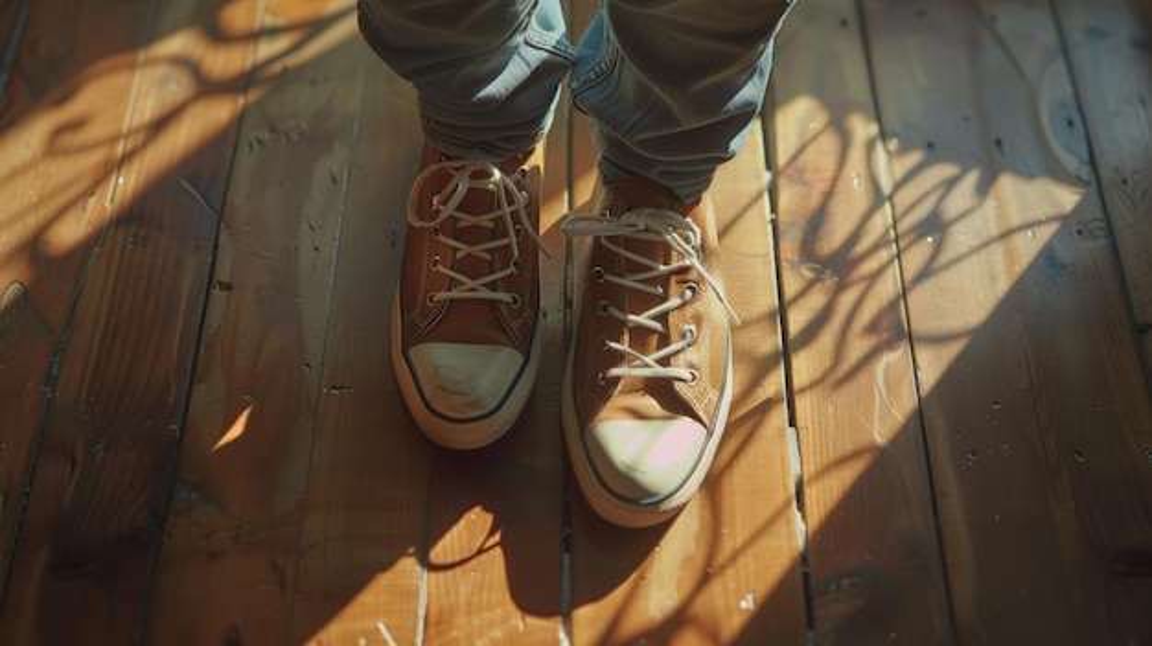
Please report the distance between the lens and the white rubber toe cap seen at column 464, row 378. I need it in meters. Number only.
1.056
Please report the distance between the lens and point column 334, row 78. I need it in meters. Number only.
1.264
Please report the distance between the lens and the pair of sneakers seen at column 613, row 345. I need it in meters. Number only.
1.070
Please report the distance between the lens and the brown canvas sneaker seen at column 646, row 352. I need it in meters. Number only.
1.073
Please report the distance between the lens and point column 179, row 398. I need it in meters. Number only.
1.117
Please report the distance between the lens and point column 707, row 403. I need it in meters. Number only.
1.077
